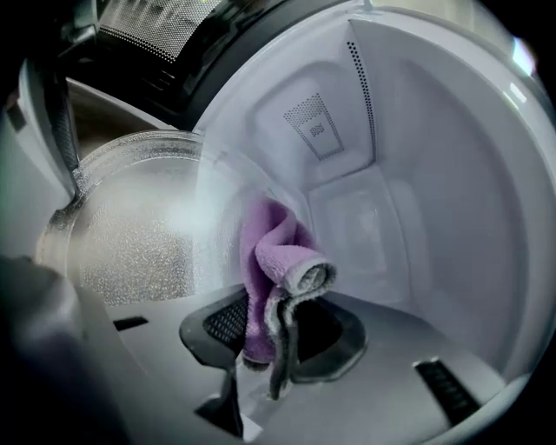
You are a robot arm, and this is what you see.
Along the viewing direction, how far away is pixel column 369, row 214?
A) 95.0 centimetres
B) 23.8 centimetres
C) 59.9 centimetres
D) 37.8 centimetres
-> B
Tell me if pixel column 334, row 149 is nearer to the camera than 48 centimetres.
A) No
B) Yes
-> B
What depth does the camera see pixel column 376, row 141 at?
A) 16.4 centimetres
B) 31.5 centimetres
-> A
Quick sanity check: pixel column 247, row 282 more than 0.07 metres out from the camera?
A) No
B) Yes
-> B
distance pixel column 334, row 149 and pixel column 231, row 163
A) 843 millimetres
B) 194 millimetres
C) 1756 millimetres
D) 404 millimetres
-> B
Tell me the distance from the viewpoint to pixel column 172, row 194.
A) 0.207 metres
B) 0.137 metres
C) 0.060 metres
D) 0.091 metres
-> D
